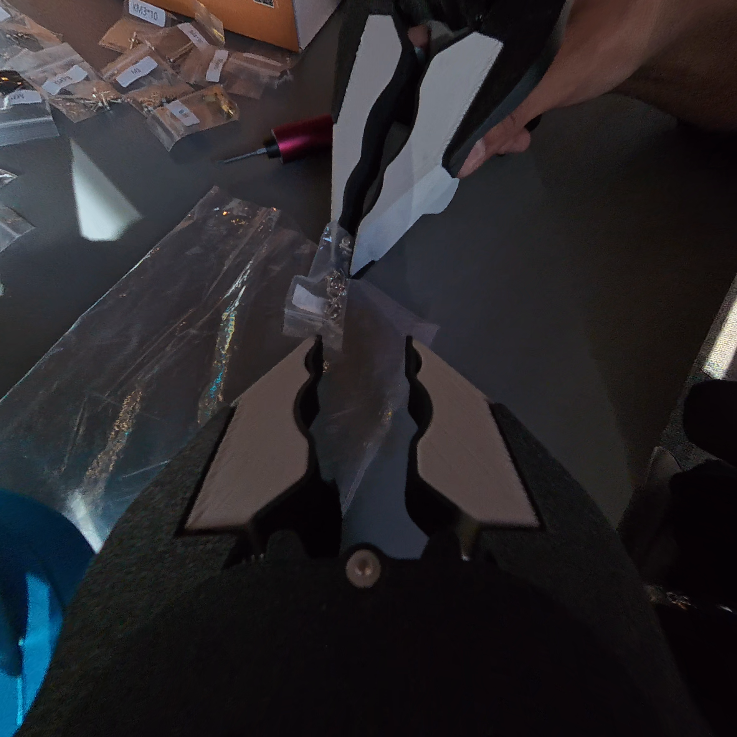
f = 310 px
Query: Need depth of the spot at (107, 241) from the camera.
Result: Approximately 18.5 cm
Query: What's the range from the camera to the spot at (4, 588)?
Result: Approximately 7.5 cm
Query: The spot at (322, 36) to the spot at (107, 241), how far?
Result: Approximately 23.7 cm
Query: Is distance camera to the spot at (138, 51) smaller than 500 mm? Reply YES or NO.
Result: YES
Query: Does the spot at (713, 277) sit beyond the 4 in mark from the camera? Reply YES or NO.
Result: YES
